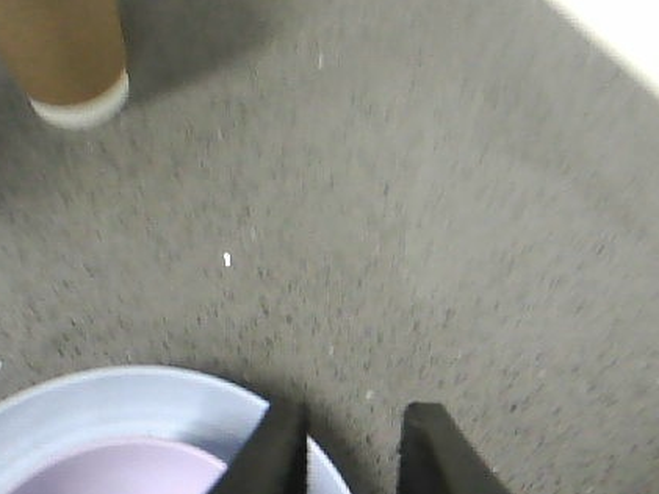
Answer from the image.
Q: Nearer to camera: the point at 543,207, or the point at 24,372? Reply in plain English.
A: The point at 24,372 is closer to the camera.
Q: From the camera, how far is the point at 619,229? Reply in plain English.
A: That's 0.460 m.
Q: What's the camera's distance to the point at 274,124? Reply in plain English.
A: Maybe 0.488 m.
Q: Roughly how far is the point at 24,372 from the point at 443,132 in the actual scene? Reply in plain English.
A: roughly 0.280 m
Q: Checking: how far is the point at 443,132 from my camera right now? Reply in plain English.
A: 0.492 m, roughly.
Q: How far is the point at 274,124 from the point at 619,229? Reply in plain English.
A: The distance is about 0.219 m.
